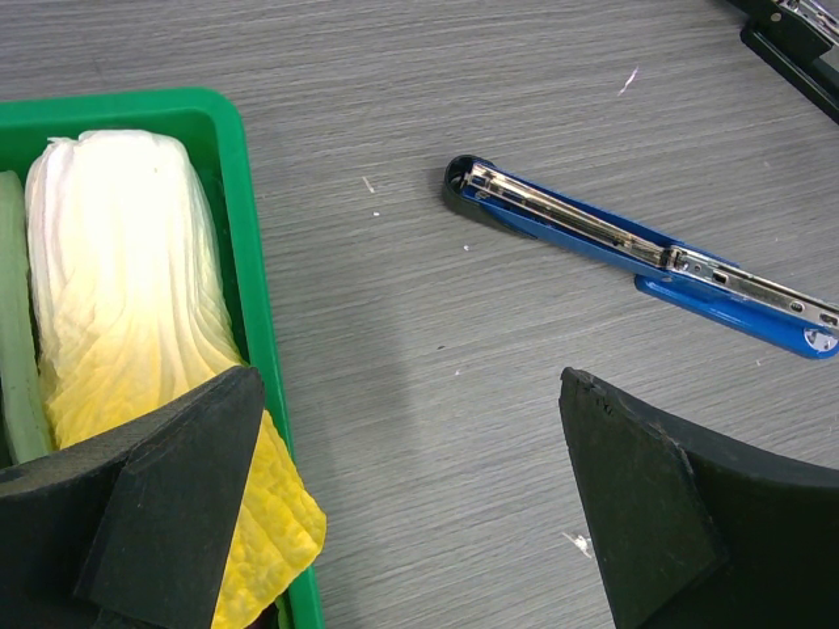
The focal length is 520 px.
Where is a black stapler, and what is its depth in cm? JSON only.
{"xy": [793, 33], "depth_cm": 33.4}
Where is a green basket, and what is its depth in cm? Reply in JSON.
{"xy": [190, 114], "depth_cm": 22.2}
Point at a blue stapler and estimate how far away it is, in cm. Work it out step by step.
Location: (686, 275)
Opposite edges: (634, 279), (654, 231)
Span in the image = sqrt((654 - 634)^2 + (279 - 231)^2) = 52 px
Real span ≈ 3.3 cm
Depth = focal length * real span / span in the image = 520 * 3.3 / 52 = 33.0 cm
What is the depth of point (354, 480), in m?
0.28
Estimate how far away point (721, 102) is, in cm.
34.5
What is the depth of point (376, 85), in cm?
30.1
